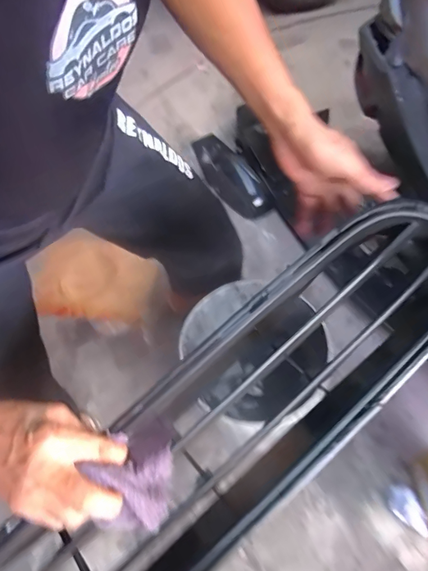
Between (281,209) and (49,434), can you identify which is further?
(281,209)

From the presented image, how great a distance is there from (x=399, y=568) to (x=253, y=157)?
1.163 metres

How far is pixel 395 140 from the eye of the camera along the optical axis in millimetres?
1055

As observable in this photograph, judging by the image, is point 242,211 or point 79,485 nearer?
point 79,485

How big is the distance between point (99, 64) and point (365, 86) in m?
1.064

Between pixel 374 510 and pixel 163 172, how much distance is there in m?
0.893

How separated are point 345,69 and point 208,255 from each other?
1668 millimetres

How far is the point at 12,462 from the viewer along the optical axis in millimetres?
366

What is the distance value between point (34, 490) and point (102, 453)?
0.194 feet

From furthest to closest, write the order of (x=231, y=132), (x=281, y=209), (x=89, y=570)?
(x=231, y=132), (x=281, y=209), (x=89, y=570)

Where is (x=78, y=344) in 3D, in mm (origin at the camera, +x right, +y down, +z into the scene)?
(-389, 168, 1257)

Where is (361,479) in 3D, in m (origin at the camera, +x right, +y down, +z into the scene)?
(0.355, 0.467, 1.054)

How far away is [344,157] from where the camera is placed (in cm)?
48.8

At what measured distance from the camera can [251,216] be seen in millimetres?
1451

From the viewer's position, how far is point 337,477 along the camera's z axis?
3.477 feet

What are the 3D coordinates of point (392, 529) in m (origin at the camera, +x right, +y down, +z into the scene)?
(0.404, 0.550, 0.989)

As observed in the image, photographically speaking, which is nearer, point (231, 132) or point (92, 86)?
point (92, 86)

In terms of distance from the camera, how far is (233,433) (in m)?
0.791

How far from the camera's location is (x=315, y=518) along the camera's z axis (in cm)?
102.3

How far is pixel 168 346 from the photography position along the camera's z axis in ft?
3.989

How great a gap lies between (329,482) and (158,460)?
796 millimetres

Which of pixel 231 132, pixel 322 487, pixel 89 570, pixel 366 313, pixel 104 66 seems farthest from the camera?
pixel 231 132

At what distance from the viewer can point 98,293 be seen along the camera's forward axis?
1.125 m
